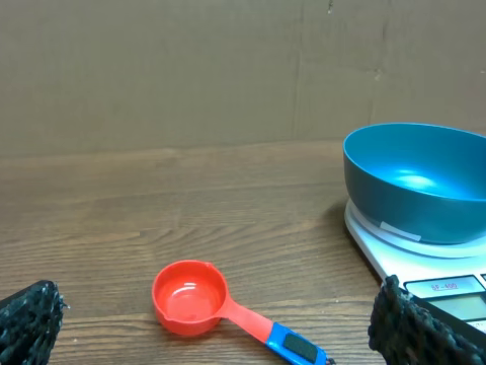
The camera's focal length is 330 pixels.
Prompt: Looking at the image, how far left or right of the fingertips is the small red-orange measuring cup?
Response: left 1.0 in

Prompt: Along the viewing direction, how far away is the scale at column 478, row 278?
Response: 11.3 in

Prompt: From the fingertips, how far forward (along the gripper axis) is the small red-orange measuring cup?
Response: 5.8 in

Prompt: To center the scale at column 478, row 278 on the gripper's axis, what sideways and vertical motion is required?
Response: right 8.9 in, down 5.1 in

